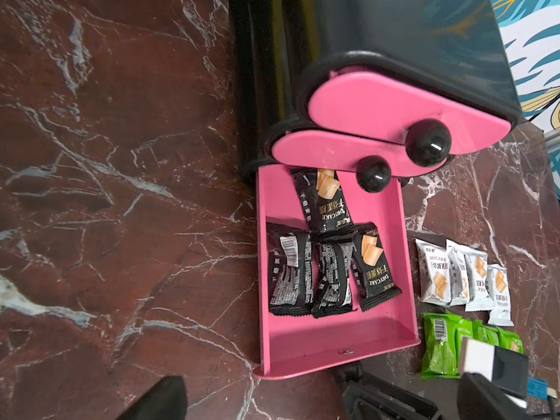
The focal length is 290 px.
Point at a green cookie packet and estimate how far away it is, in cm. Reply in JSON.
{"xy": [449, 328], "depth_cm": 35.2}
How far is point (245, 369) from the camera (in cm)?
25.0
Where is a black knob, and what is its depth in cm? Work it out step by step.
Pixel: (429, 135)
Endpoints: (405, 143), (451, 143)
Apparent size = 451 - 405 = 46 px
Physical size ~ 3.0 cm
Distance from the camera = focal length * physical size / apparent size = 290 * 3.0 / 46 = 18.9 cm
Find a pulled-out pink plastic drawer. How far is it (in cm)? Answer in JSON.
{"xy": [306, 344], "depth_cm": 27.4}
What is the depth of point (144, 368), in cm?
21.4
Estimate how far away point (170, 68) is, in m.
0.279
